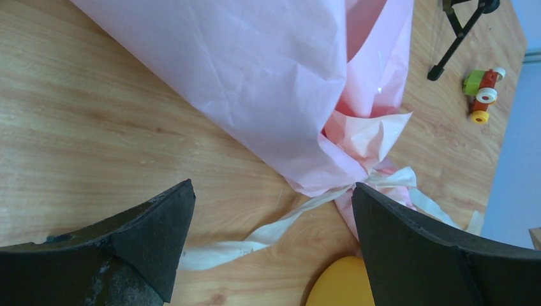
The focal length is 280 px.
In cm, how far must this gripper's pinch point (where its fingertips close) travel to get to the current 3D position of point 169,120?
9.8

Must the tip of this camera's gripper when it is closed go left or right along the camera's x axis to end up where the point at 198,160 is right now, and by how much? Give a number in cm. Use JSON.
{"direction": "left", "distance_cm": 5.8}

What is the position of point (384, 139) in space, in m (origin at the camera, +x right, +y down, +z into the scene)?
(0.089, -0.013, 0.224)

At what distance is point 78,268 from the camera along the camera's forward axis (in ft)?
0.20

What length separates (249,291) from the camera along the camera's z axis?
26.5 centimetres

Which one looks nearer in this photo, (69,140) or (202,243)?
(69,140)

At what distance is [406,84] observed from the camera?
382 millimetres

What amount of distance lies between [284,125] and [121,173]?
0.12 meters

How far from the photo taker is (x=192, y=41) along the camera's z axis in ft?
0.39

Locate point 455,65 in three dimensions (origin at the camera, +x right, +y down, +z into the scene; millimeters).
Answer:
(309, -155, 470)

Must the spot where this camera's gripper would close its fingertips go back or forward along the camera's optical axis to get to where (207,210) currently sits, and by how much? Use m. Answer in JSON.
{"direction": "forward", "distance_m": 0.077}

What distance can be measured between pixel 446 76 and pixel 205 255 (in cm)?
46.9

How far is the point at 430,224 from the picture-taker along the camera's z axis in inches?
3.53

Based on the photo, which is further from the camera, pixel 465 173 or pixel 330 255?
pixel 465 173

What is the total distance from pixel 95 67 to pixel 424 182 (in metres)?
0.48

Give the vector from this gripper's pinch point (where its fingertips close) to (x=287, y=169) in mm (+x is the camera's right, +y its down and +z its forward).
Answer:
(10, -7, 44)

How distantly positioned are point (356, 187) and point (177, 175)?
0.13m

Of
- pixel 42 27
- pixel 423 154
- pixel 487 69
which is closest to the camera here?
pixel 42 27

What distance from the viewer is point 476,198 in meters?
0.65

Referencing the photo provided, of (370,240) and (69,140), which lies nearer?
(370,240)

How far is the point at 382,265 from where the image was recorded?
10.7 cm

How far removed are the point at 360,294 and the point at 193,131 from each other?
0.773ft

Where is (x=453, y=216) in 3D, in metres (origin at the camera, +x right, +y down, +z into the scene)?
(0.373, 0.128, 0.573)

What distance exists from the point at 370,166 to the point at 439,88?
0.30m

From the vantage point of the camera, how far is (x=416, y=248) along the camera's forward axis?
0.08 metres

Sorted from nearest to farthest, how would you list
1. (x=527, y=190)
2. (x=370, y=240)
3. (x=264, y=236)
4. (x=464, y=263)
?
(x=464, y=263) < (x=370, y=240) < (x=264, y=236) < (x=527, y=190)

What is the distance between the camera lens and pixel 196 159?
214 millimetres
